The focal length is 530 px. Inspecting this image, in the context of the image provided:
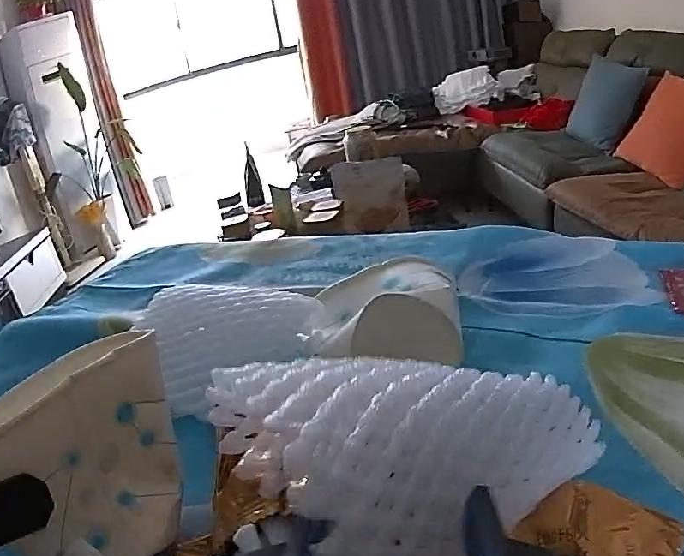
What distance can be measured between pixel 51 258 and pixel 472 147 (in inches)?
87.73

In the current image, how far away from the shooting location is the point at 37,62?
8.795 ft

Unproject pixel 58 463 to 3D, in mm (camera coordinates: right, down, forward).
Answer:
(-84, 49, 130)

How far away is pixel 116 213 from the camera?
3226 mm

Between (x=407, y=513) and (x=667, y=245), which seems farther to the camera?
(x=667, y=245)

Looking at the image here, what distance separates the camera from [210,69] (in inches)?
141.11

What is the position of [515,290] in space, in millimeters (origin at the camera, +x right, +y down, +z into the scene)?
(94, 5, 278)

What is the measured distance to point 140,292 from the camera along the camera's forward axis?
1.266 feet

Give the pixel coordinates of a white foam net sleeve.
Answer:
[406,428]

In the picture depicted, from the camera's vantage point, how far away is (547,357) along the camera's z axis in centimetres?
22.0

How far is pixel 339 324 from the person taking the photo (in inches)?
8.84

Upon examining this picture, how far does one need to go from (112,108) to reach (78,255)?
3.371 feet

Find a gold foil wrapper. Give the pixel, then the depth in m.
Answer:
[610,530], 0.116 m

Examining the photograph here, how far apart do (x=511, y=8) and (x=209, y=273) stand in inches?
131.45

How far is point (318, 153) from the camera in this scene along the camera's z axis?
227.3 cm

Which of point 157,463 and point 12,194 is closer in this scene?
point 157,463

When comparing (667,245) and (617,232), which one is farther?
(617,232)

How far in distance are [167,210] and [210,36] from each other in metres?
1.315

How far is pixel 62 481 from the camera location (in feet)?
0.426
